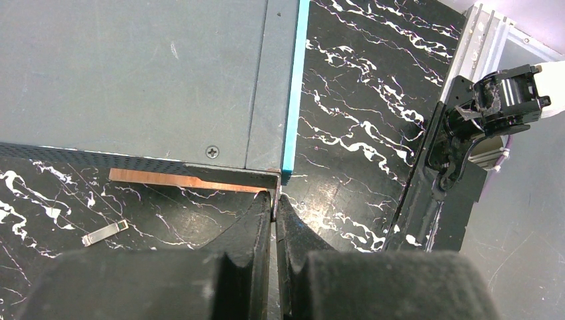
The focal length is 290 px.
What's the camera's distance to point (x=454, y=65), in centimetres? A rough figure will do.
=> It's roughly 55 cm from the lens.
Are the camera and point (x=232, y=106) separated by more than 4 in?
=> Yep.
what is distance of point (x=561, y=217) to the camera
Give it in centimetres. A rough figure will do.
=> Roughly 52 cm from the viewpoint.
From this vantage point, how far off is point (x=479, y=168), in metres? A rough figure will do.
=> It's roughly 0.51 m from the lens.
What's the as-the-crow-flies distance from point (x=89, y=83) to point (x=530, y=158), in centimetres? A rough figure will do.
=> About 70 cm.
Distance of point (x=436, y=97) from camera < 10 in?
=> Nope.
